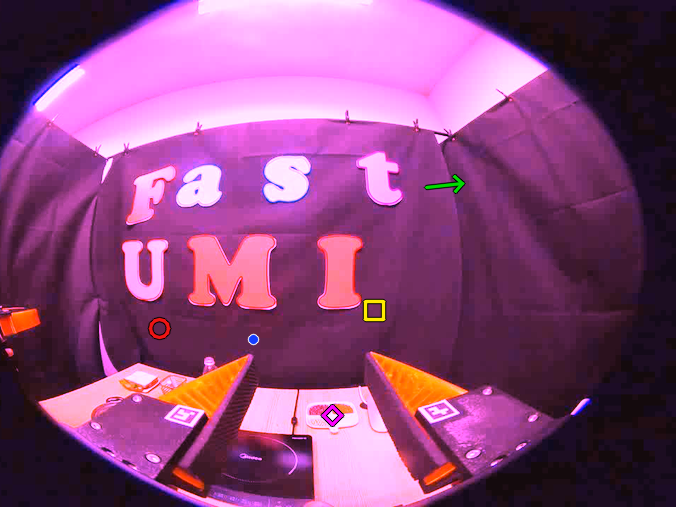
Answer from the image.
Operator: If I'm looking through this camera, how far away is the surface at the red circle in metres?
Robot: 0.675 meters.
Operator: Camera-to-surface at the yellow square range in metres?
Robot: 0.815 meters.
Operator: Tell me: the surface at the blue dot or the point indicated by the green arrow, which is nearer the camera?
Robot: The surface at the blue dot.
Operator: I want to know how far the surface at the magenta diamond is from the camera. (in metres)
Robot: 0.502 meters.
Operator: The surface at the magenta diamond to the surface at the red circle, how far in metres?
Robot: 0.785 meters.
